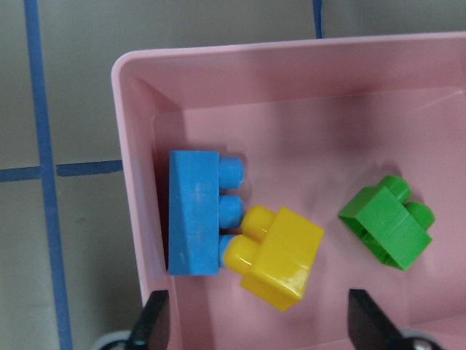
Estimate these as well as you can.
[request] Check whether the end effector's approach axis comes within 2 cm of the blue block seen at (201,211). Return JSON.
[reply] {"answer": false}
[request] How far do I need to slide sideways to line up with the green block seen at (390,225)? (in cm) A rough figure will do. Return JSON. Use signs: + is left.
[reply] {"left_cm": -11}
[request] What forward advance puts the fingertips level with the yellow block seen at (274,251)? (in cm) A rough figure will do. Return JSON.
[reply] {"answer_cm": 8}
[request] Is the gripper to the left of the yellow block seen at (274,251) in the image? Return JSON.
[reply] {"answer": true}
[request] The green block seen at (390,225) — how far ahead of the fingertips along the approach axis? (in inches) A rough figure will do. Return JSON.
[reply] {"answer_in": 5}
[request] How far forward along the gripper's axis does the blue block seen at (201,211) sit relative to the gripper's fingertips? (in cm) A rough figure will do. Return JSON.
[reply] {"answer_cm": 10}
